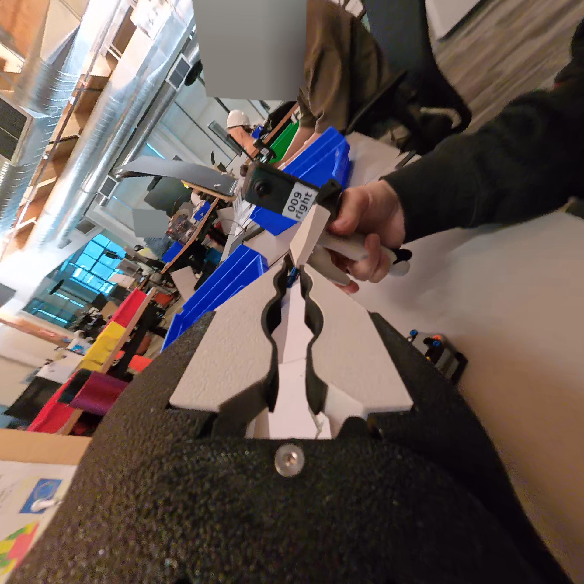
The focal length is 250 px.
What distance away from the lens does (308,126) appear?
1157 millimetres

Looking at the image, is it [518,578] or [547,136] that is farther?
[547,136]

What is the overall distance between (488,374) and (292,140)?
1377 millimetres

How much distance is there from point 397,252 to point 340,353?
210 millimetres

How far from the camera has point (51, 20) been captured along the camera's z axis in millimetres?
2285

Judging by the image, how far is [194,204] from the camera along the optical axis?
4478 millimetres

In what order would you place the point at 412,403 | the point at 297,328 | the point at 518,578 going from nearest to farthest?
1. the point at 518,578
2. the point at 412,403
3. the point at 297,328

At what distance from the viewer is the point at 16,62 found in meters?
2.681

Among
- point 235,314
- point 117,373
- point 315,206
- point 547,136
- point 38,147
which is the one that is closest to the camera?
point 235,314

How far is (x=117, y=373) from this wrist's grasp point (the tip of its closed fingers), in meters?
1.980

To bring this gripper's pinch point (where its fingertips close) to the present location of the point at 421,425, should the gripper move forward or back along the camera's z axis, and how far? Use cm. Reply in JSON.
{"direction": "back", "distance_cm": 9.3}

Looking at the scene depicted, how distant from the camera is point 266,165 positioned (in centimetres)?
26.2

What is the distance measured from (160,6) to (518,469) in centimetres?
610.5

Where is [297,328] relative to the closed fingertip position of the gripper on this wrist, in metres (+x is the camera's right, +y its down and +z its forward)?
(0.009, 0.077, 0.269)

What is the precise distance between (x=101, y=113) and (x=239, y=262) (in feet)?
19.576

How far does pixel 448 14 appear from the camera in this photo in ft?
8.651

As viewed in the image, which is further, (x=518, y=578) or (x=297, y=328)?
(x=297, y=328)

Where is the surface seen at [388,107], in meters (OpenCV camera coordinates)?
(0.325, -0.623, 0.826)

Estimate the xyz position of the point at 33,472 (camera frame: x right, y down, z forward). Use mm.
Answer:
(-305, 213, 289)

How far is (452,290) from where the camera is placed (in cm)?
26.6

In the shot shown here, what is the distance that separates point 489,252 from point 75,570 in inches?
13.43

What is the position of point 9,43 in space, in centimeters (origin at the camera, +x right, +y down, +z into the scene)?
(-306.5, -269.9, 265.6)

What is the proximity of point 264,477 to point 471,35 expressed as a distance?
3975mm

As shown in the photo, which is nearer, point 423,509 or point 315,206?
point 423,509

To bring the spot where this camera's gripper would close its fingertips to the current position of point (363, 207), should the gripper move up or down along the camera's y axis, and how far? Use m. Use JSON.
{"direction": "up", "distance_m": 0.064}

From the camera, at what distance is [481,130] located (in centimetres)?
24.1

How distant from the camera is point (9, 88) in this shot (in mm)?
3032
